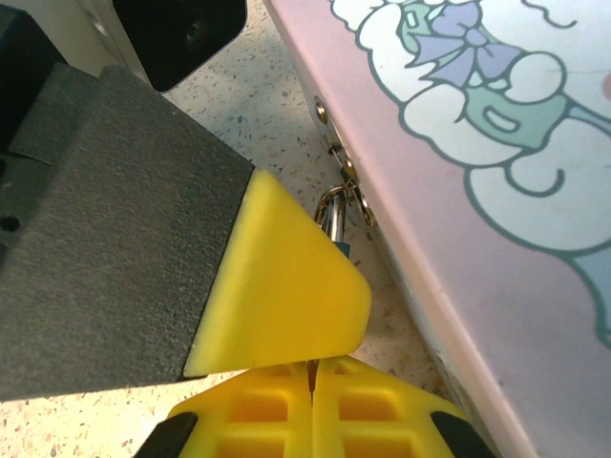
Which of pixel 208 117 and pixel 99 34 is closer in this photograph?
pixel 99 34

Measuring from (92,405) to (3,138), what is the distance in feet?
0.418

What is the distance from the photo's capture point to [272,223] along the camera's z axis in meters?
0.062

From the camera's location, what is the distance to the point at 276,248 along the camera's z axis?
6.2 cm

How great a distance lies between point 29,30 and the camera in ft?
0.219

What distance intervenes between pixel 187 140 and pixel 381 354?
9.5cm

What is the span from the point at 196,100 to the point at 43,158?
0.163m

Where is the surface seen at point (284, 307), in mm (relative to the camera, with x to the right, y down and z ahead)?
(-4, 13, 64)

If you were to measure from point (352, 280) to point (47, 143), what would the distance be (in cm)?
6.0

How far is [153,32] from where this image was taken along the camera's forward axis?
0.099 m

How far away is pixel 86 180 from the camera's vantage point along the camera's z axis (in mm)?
57

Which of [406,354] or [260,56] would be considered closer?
[406,354]

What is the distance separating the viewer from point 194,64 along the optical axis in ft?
0.394

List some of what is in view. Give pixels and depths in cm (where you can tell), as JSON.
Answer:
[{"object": "key", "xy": [311, 376], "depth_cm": 7.7}, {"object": "shackle", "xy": [331, 218]}]

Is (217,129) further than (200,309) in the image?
Yes

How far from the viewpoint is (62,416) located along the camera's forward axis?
0.499 ft

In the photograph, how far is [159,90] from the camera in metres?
0.118

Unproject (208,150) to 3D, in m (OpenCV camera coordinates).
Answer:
(-0.016, -0.014, 0.062)
